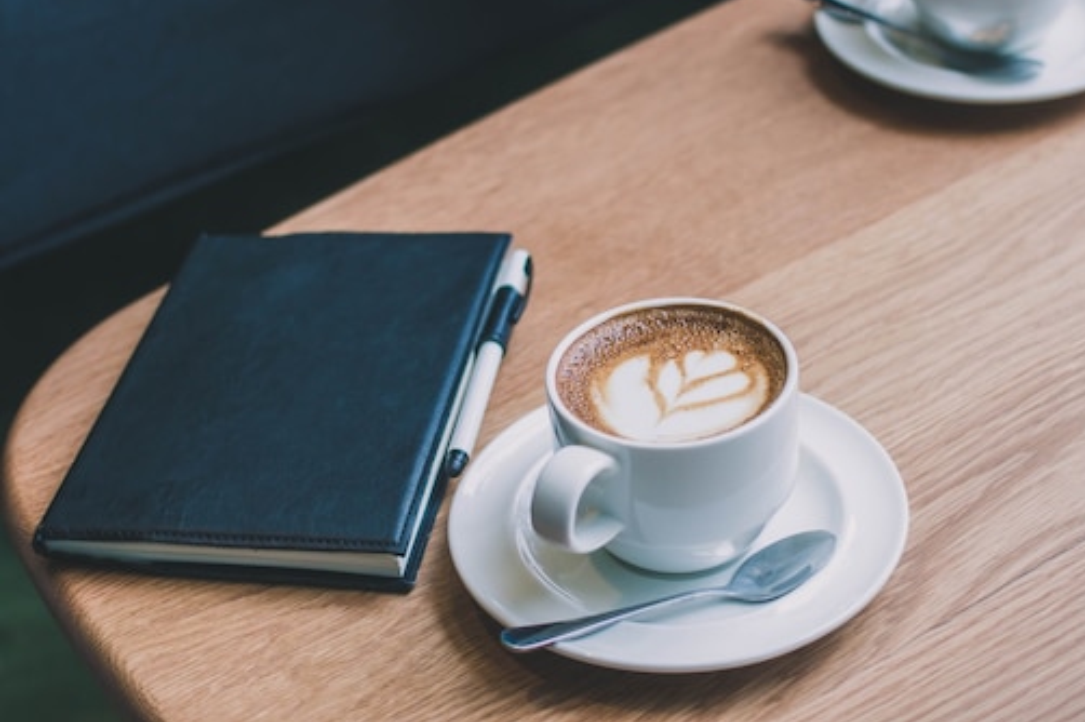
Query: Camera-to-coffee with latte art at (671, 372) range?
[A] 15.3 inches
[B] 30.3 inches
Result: [B]
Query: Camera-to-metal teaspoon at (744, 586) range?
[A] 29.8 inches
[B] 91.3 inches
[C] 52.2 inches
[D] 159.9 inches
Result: [A]
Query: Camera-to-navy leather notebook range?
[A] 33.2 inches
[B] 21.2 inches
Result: [A]
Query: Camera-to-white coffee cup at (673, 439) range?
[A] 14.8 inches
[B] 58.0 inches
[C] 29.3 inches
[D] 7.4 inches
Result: [C]
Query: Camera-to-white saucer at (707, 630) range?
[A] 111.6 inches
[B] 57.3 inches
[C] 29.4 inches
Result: [C]
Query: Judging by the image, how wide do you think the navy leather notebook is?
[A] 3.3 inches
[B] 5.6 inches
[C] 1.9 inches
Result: [B]
